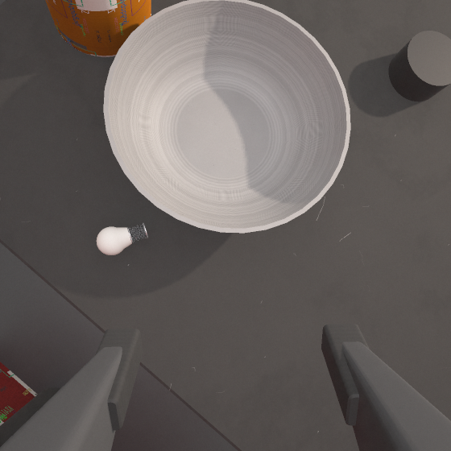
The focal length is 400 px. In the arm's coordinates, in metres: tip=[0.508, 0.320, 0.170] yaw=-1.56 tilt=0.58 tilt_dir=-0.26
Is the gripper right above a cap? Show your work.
Cap: pixel (422, 66)
Going straight down, the gripper lands at: (188, 311)
Offset right in the picture ≈ 0.188 m
Offset up in the picture ≈ 0.188 m
Picture right, in the arm's axes = (cos(yaw), sin(yaw)) = (cos(-1.56), sin(-1.56)) = (0.011, -1.000)
Picture up, in the arm's axes = (-sin(yaw), cos(yaw)) = (1.000, 0.011)
Move = offset right · picture right + offset up · picture up = 0.188 · (0.011, -1.000) + 0.188 · (1.000, 0.011) = (0.190, -0.186) m
Goal = tip + move = (0.508, 0.320) + (0.190, -0.186) = (0.698, 0.134) m
Length of the move = √(0.190² + (-0.186)²) = 0.266 m
Lined up (within 0.02 m)? 0.266 ≥ 0.02, so no
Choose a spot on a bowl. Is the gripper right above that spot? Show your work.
Bowl: pixel (227, 115)
Going straight down, the gripper lands at: (188, 311)
Offset right in the picture ≈ 0.032 m
Offset up in the picture ≈ 0.150 m
Picture right, in the arm's axes = (cos(yaw), sin(yaw)) = (cos(-1.56), sin(-1.56)) = (0.011, -1.000)
Picture up, in the arm's axes = (-sin(yaw), cos(yaw)) = (1.000, 0.011)
Move = offset right · picture right + offset up · picture up = 0.032 · (0.011, -1.000) + 0.150 · (1.000, 0.011) = (0.150, -0.030) m
Goal = tip + move = (0.508, 0.320) + (0.150, -0.030) = (0.658, 0.290) m
Length of the move = √(0.150² + (-0.030)²) = 0.153 m
Lined up (within 0.02 m)? 0.153 ≥ 0.02, so no
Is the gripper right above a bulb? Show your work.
Bulb: pixel (118, 238)
Going straight down, the gripper lands at: (188, 311)
Offset right in the picture ≈ -0.048 m
Offset up in the picture ≈ 0.051 m
Picture right, in the arm's axes = (cos(yaw), sin(yaw)) = (cos(-1.56), sin(-1.56)) = (0.011, -1.000)
Picture up, in the arm's axes = (-sin(yaw), cos(yaw)) = (1.000, 0.011)
Move = offset right · picture right + offset up · picture up = -0.048 · (0.011, -1.000) + 0.051 · (1.000, 0.011) = (0.050, 0.049) m
Goal = tip + move = (0.508, 0.320) + (0.050, 0.049) = (0.558, 0.369) m
Length of the move = √(0.050² + 0.049²) = 0.070 m
Lined up (within 0.02 m)? 0.070 ≥ 0.02, so no
